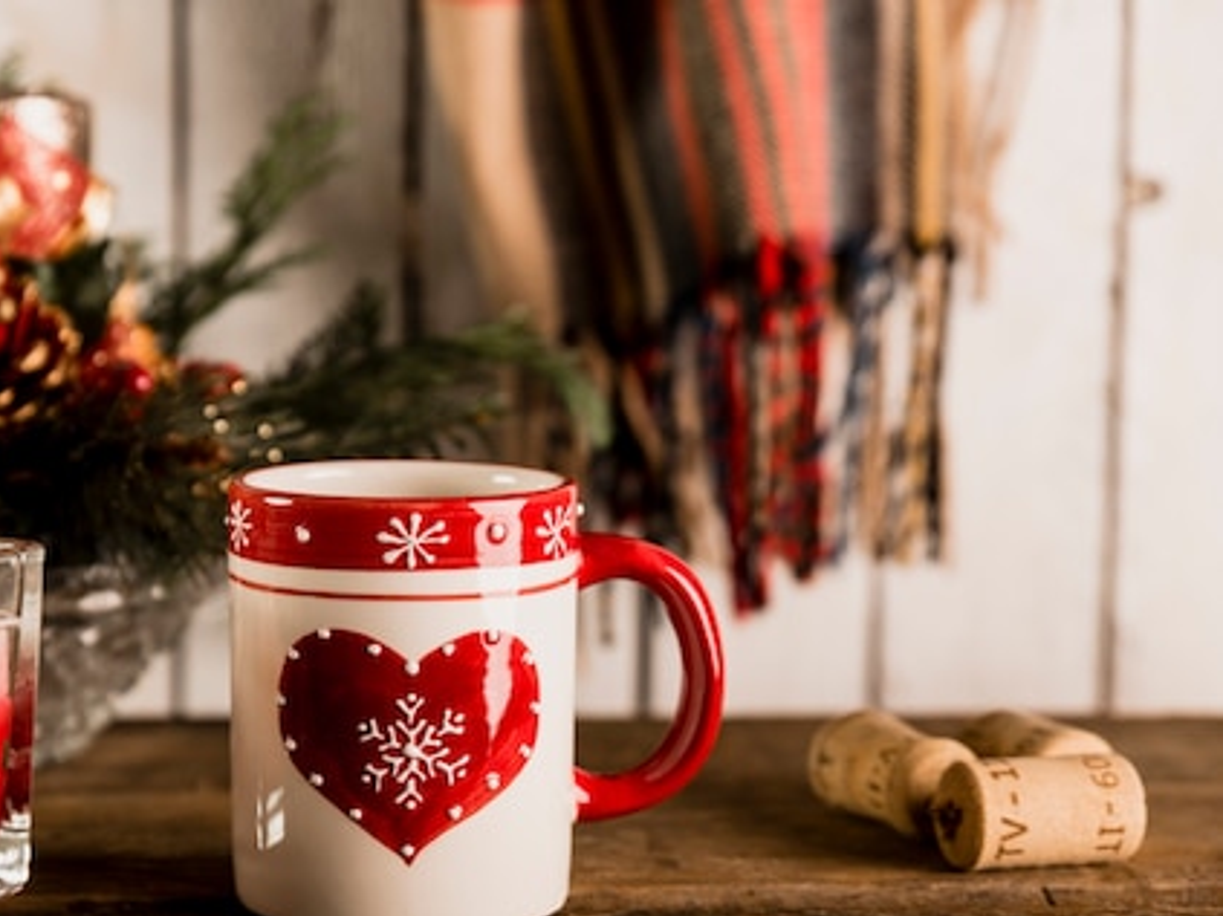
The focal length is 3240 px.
**How far do you reckon the evergreen sprig at x=252, y=221 is from the wine cork at x=1039, y=813? Round it.**
Around 31cm, point to point.

**Please, the length of the wine cork at x=1039, y=813? Round it.**
Maybe 5cm.

**Let me know whether the wine cork at x=1039, y=813 exceeds 6cm in width. Return a boolean.**
False

